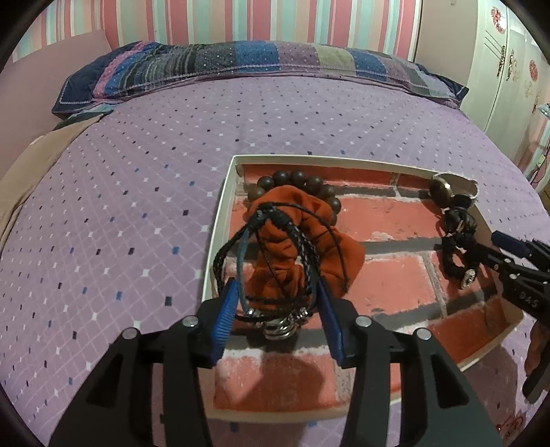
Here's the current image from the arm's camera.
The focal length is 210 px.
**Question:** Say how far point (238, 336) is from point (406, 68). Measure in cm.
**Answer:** It comes to 128.4 cm.

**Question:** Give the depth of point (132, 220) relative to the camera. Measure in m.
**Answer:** Depth: 0.205 m.

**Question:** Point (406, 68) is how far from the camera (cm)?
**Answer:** Roughly 71.1 cm.

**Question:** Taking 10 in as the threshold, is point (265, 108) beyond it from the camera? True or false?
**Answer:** true

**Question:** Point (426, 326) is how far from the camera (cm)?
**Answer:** The camera is 13.6 cm from point (426, 326).

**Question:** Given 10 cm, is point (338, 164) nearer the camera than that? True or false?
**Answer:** false

